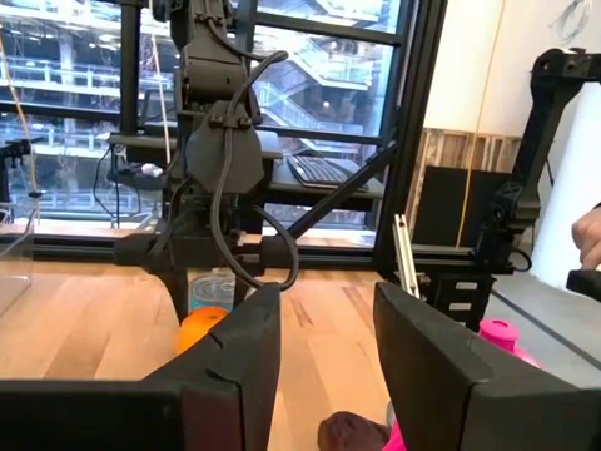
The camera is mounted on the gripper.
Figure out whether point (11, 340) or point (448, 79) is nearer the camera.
Point (11, 340).
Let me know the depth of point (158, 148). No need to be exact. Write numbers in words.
One thousand seventy-four millimetres.
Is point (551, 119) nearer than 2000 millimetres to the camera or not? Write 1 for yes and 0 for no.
1
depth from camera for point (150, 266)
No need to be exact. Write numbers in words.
Three hundred ninety-two millimetres.
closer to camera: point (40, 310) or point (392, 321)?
Point (392, 321).
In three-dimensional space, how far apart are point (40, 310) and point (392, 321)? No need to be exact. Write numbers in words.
Five hundred sixty millimetres.
